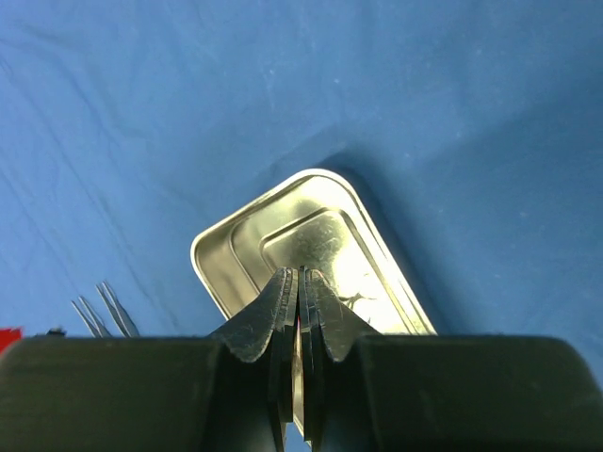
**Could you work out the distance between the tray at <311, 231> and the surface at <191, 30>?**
7.2 in

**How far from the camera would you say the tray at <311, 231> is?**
11.9 in

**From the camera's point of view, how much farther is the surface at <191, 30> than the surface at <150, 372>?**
10.0 in

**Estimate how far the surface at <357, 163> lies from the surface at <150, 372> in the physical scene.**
9.8 in

